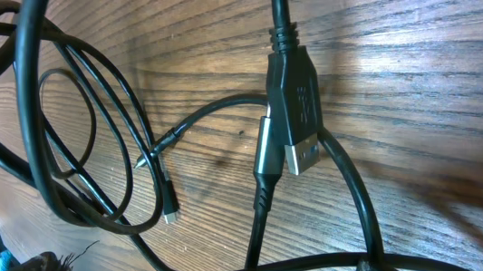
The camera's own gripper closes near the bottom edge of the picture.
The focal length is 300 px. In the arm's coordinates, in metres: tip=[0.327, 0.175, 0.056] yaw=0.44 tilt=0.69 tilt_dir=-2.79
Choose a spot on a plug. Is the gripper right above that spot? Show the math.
Plug: at (293, 91)
Spot straight below the gripper: (299, 196)
Offset right in the picture ≈ 0.008 m (measured in the arm's xy plane; from this camera angle, the point appears left of the landing spot)
Offset up in the picture ≈ 0.054 m
Picture right, in the arm's axes = (cos(yaw), sin(yaw)) = (cos(0.44), sin(0.44)) = (0.905, 0.426)
Picture up, in the arm's axes = (-sin(yaw), cos(yaw)) = (-0.426, 0.905)
Move = offset right × picture right + offset up × picture up = 0.008 × (0.905, 0.426) + 0.054 × (-0.426, 0.905) = (-0.016, 0.052) m
New position = tip + move = (0.327, 0.175) + (-0.016, 0.052) = (0.311, 0.227) m
Length of the move = √((-0.016)² + 0.052²) = 0.054 m
Lined up (within 0.02 m)? 0.054 ≥ 0.02, so no
